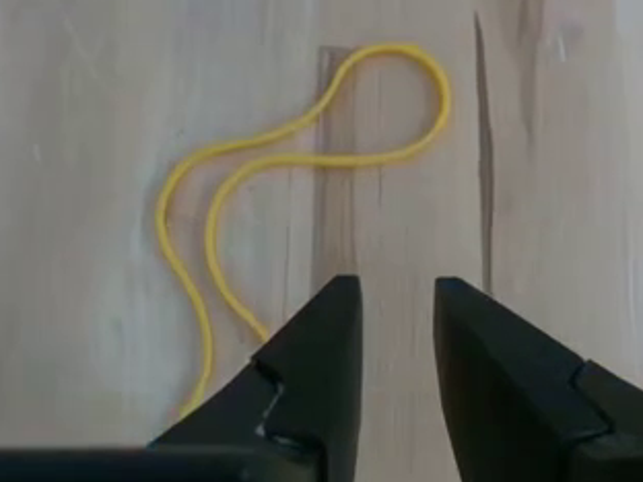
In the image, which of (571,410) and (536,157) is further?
(536,157)

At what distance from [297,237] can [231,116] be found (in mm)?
35

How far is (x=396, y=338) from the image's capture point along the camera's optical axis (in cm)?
16.4

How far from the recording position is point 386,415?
16.1 cm

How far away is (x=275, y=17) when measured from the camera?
176 mm

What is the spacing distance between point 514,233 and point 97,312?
104mm

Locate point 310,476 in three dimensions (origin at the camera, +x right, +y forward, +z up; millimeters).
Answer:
(-1, 56, -19)

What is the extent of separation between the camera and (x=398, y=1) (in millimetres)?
181

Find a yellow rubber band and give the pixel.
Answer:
[283,159]

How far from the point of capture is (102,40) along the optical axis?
0.169 metres

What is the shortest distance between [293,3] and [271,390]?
133 millimetres

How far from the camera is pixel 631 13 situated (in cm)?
18.8

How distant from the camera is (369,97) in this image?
175 millimetres

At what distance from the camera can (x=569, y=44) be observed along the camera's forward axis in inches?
7.24

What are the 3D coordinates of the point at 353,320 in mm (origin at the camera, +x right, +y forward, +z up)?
(4, 90, -10)

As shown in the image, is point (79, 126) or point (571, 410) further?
point (79, 126)

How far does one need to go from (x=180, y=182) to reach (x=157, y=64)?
0.032 m
